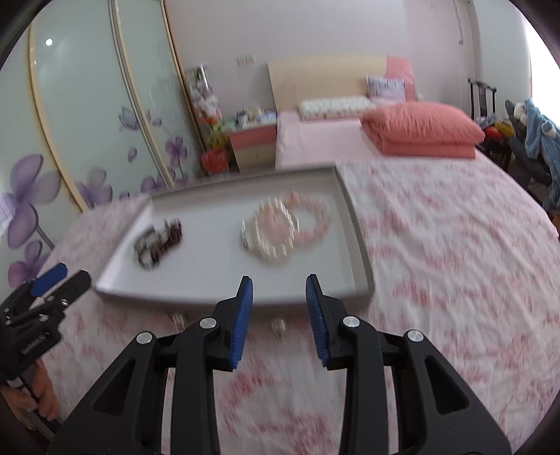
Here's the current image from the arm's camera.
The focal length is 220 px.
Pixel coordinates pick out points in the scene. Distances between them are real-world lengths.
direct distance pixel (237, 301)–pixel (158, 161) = 1.705 m
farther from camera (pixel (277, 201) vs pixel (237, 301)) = Pixel (277, 201)
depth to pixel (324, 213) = 0.260 m
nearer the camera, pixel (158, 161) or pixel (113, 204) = Pixel (113, 204)
